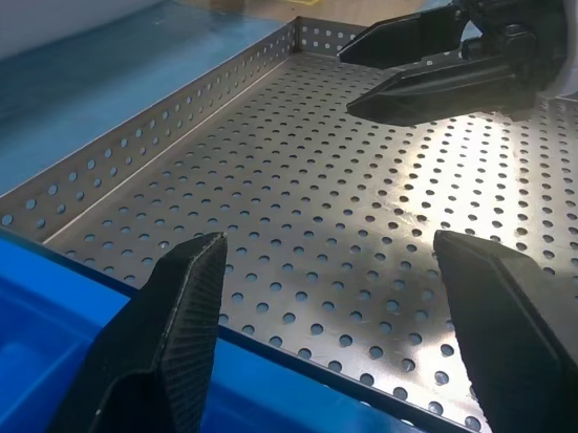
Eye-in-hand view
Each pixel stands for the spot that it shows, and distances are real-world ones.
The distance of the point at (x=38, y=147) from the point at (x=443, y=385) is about 32.6 centimetres.
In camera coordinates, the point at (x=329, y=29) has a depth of 47.0 centimetres.
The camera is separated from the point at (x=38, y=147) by 32.0 centimetres.
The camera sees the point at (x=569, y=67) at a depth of 18.5 centimetres.
